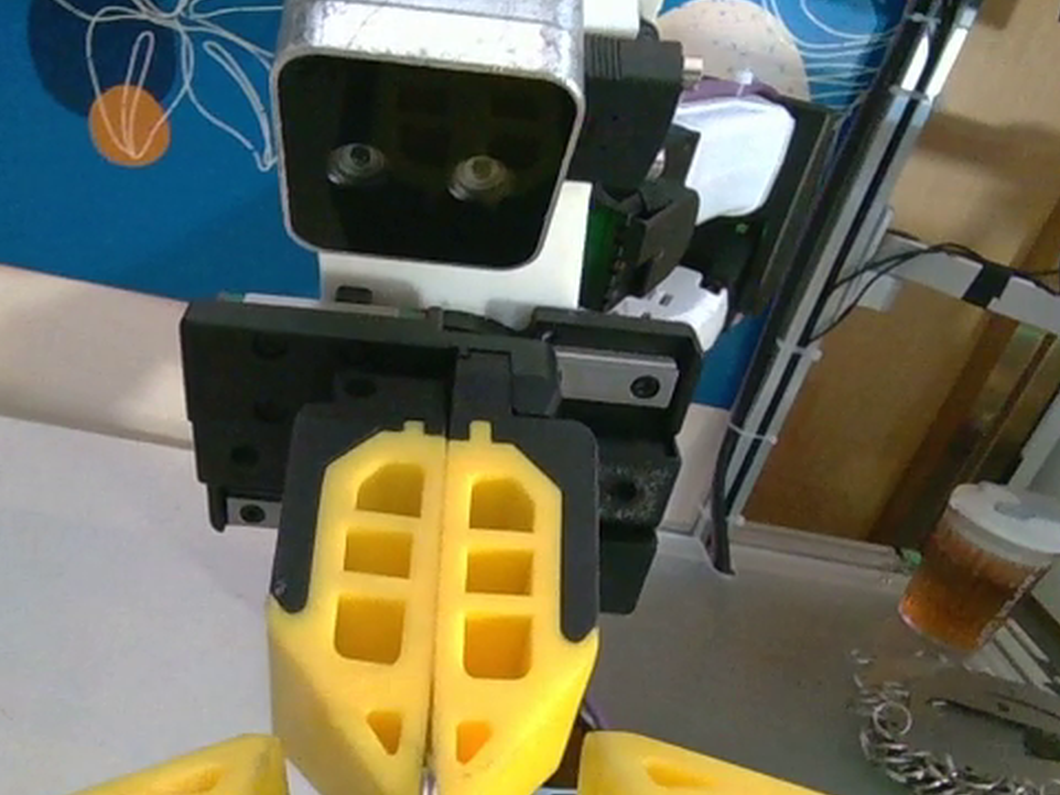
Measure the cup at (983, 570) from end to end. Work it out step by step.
True size ≈ 14.3 cm
Edges: (944, 646), (1024, 494)
Size in the image = √((1024 - 944)² + (646 - 494)²) = 172 px
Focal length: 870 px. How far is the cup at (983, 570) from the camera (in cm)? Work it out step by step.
Depth = focal length × true size / size in the image = 870 × 14.3 / 172 = 72.3 cm
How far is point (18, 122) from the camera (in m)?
0.664
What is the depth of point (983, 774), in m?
0.571
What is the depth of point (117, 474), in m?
0.715
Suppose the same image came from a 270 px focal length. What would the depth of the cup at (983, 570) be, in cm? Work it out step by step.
Depth = focal length × true size / size in the image = 270 × 14.3 / 172 = 22.4 cm
